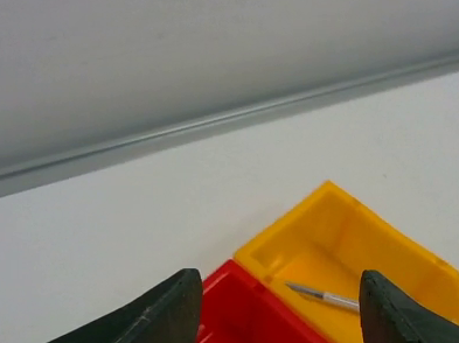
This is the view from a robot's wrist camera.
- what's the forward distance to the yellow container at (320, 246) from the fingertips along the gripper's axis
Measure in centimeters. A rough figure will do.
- 19 centimeters
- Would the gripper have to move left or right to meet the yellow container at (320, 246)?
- Right
